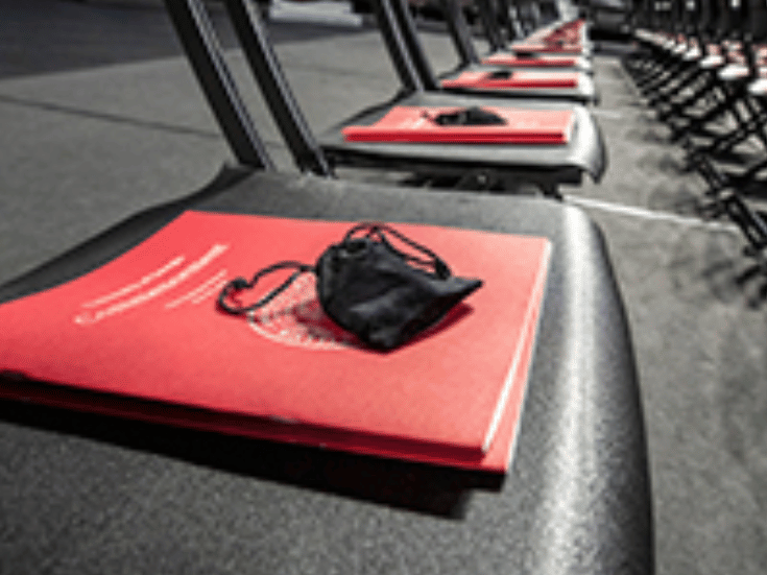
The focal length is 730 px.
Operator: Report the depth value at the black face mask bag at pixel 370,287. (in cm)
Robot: around 31.7cm
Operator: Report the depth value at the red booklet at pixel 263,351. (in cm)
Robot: around 29.9cm
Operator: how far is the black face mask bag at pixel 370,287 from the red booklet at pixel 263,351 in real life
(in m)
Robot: around 0.052m
